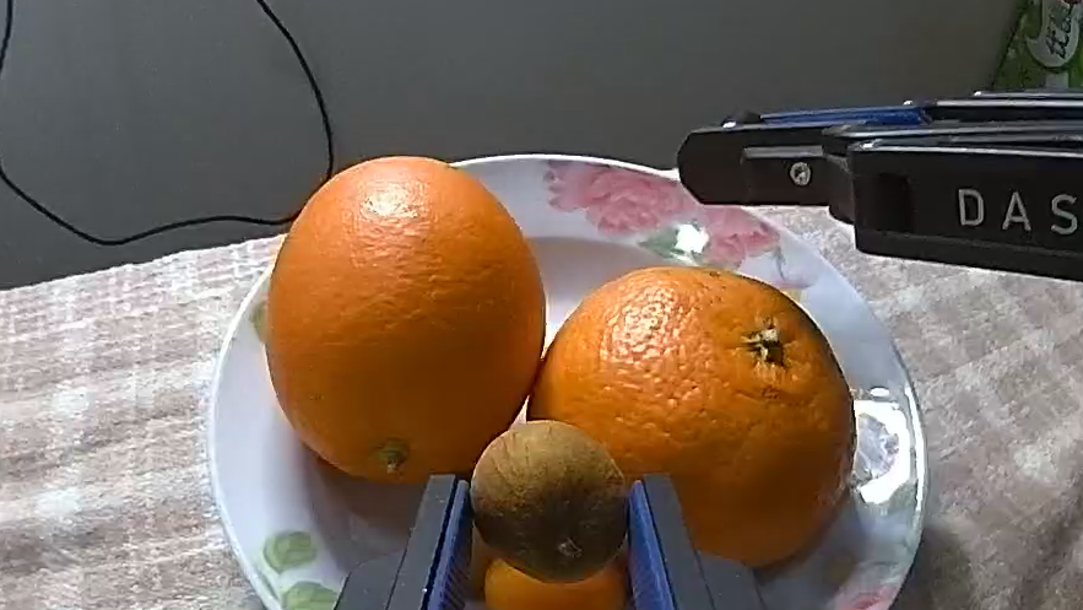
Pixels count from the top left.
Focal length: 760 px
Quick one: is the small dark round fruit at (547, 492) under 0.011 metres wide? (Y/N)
N
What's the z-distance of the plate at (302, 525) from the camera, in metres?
0.154 metres
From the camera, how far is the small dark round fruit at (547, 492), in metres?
0.114 metres
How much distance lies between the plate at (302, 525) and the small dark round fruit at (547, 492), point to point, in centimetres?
7.0 centimetres
